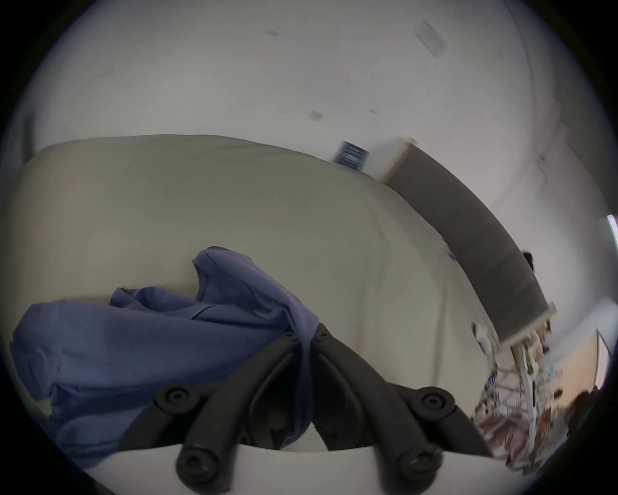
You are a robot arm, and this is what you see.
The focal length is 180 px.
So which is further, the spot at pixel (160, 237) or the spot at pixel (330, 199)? spot at pixel (330, 199)
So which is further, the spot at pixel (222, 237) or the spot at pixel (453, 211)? spot at pixel (453, 211)
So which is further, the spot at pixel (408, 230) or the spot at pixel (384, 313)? spot at pixel (408, 230)
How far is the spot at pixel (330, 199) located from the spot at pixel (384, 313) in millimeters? 344
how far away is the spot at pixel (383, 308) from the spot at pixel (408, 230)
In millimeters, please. 432
